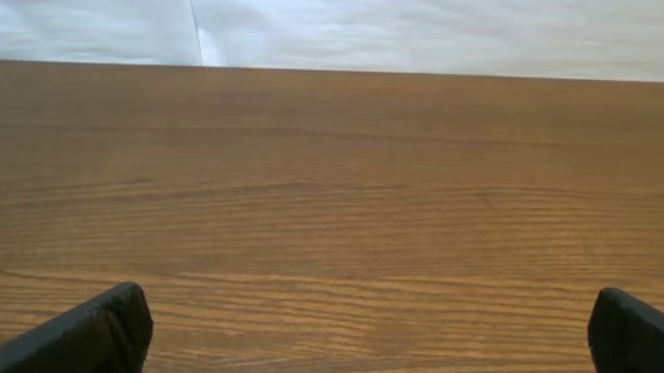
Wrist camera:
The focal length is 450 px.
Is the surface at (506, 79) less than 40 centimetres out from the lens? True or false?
False.

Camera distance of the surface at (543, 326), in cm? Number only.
34.7

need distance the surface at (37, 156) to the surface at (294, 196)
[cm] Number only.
29.5

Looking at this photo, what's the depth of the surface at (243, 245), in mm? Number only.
418

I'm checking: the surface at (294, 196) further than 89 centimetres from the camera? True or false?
False.

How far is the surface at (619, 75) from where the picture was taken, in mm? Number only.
648

